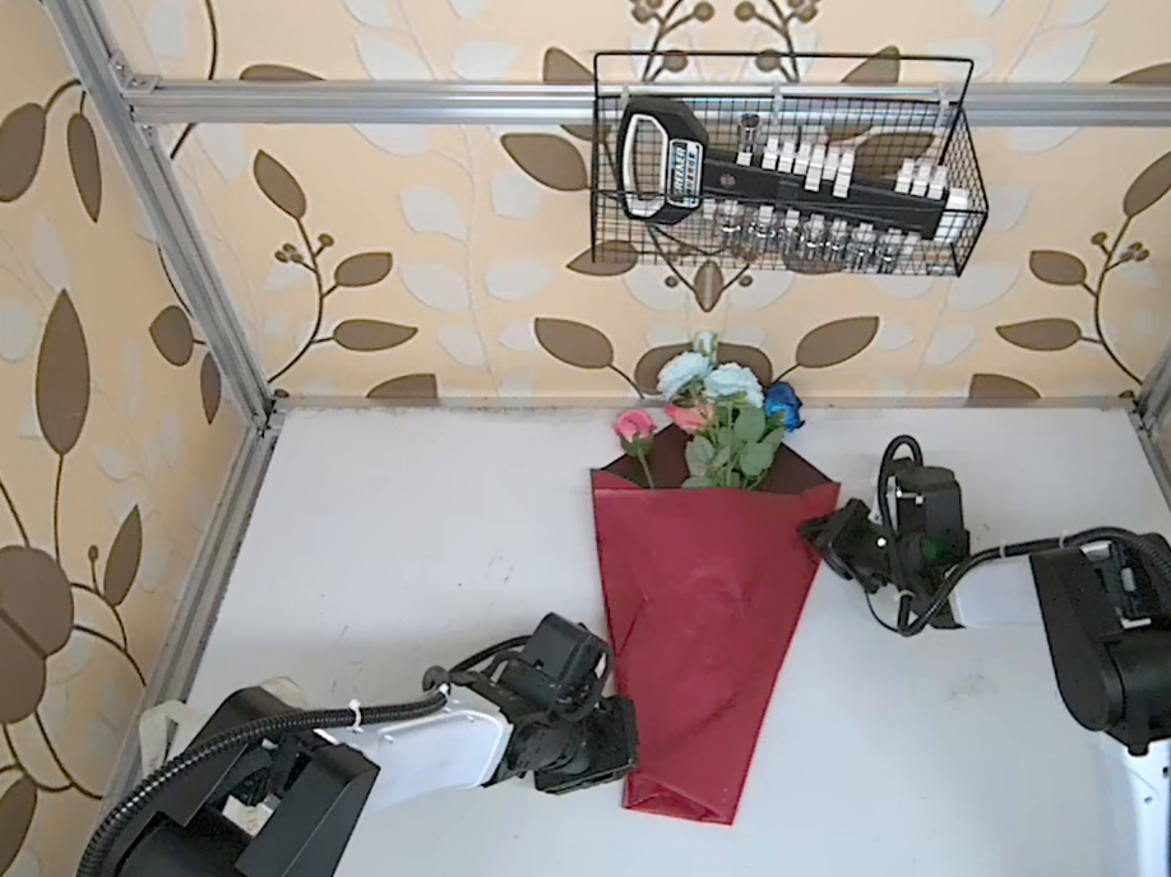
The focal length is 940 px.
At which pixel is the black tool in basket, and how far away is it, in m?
(669, 168), 0.877 m
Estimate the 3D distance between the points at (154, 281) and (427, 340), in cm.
31.2
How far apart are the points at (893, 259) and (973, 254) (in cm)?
7.3
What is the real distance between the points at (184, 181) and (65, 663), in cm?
52.5
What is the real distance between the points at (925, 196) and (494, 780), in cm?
61.6
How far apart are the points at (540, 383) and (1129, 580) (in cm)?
77.4
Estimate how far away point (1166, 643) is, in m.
0.613
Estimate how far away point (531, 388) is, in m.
1.252
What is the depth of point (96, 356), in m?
0.923
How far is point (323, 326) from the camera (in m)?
1.182
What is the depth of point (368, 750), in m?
0.514
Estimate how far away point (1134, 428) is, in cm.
121.9
